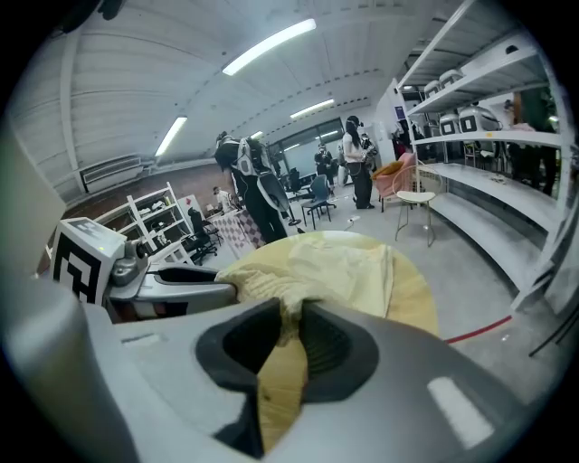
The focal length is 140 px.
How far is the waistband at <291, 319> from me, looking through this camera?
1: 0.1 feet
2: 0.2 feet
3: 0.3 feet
3

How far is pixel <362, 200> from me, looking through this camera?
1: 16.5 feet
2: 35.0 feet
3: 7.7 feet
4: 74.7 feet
3

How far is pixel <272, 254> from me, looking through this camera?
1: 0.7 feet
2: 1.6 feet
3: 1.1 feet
2

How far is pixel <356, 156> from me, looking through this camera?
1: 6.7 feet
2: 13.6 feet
1

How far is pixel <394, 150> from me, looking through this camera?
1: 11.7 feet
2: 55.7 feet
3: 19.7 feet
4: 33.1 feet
1

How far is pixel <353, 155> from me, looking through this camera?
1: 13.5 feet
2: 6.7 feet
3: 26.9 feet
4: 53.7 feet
2

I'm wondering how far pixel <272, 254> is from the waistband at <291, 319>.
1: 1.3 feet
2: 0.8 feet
1

